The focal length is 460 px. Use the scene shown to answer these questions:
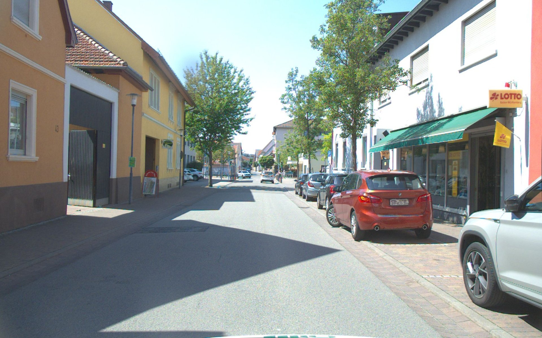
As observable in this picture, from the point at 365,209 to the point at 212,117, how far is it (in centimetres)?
3133

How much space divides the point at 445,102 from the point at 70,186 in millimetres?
14244

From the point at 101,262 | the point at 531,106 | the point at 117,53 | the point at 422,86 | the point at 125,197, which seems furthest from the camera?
the point at 125,197

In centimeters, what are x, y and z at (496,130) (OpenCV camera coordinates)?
(517, -81, 1066)

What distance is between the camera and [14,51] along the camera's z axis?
10719 millimetres

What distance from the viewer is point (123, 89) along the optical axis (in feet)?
65.0

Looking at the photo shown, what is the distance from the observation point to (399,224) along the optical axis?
1002 centimetres

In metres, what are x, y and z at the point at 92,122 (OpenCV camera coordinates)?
(-6.71, -1.54, 16.71)

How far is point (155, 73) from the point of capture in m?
26.8

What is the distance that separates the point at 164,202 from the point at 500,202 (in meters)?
16.5

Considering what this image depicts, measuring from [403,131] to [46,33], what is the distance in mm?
12829

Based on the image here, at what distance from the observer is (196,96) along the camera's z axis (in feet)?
137

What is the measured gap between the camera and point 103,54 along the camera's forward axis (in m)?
19.2

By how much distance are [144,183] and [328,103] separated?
12965 mm

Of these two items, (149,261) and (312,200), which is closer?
(149,261)

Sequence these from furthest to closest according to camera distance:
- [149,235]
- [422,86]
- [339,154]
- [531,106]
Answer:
[339,154] > [422,86] > [531,106] > [149,235]

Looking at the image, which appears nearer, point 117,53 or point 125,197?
point 117,53

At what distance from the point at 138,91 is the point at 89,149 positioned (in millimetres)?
5907

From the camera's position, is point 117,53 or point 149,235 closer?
point 149,235

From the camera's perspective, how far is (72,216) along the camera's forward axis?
1243 cm

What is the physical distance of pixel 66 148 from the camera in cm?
1439

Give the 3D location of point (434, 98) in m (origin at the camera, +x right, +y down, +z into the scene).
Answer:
(5.59, -2.29, 16.02)

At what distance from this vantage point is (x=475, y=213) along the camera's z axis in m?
5.30
